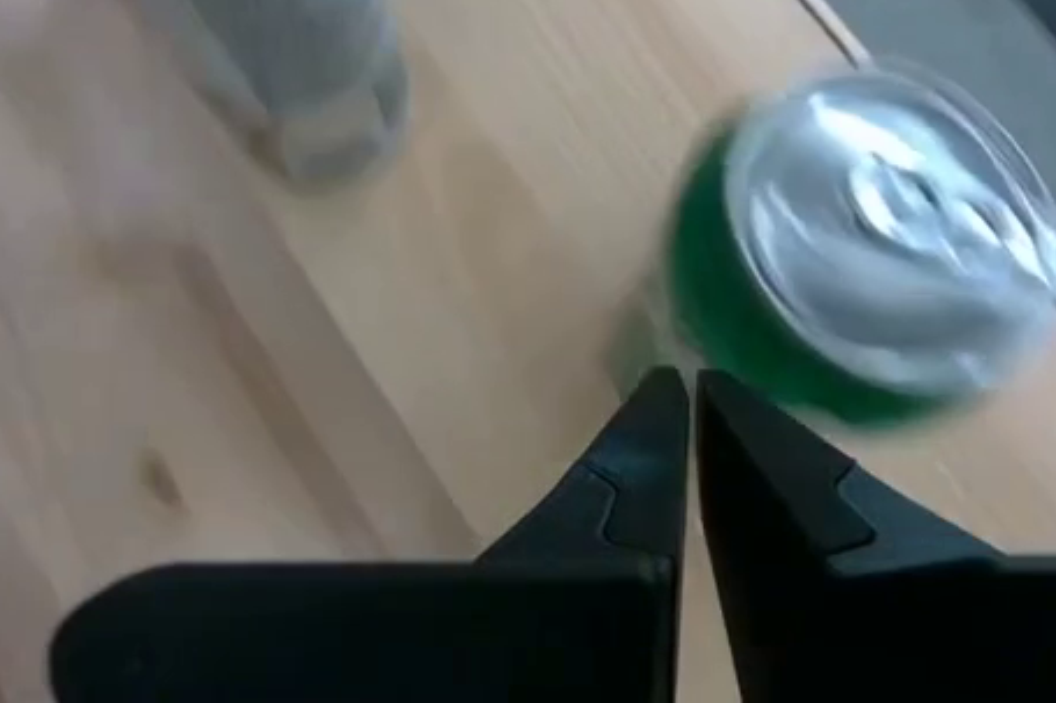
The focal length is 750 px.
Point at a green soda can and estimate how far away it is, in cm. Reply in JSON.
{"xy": [866, 265], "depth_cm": 11.3}
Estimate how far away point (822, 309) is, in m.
0.11
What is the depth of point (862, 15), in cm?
133.0
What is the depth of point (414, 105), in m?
0.24
